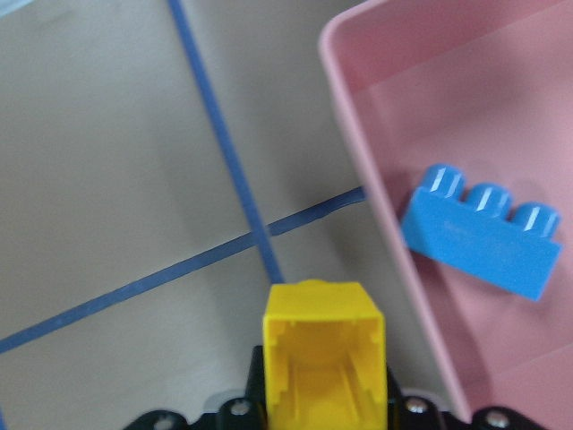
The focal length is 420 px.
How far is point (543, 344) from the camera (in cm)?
28.3
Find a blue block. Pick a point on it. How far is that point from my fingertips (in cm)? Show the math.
Where the fingertips would meet: pixel (321, 365), depth ≈ 16.0 cm
Blue block: pixel (468, 235), depth ≈ 25.8 cm
Ahead = object depth − fingertip depth = 25.8 − 16.0 = 9.8 cm
Right of the fingertips ≈ 9.9 cm
Down from the fingertips ≈ -4.6 cm
Total distance = √(ahead² + right² + down²) = √(9.8² + 9.9² + (-4.6)²) = 14.7 cm
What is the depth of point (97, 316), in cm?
31.4
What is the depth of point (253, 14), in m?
0.309
